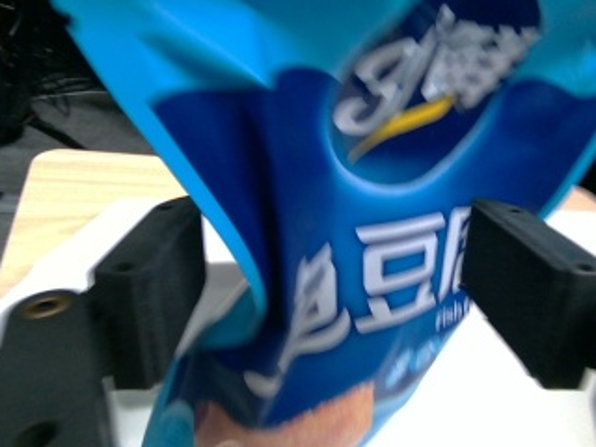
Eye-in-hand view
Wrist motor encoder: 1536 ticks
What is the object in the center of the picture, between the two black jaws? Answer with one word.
Packet
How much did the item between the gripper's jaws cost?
I can't tell its price from the photo.
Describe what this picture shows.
A shiny blue snack packet with white lettering is between the black jaws of a gripper, above a white surface with light wood visible behind it.
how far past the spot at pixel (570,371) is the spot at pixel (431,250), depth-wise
About 4.2 cm
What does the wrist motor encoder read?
1536 ticks
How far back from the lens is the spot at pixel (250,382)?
About 10.4 cm
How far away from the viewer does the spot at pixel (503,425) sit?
About 26.3 cm
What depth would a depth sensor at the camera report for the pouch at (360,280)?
About 10.5 cm
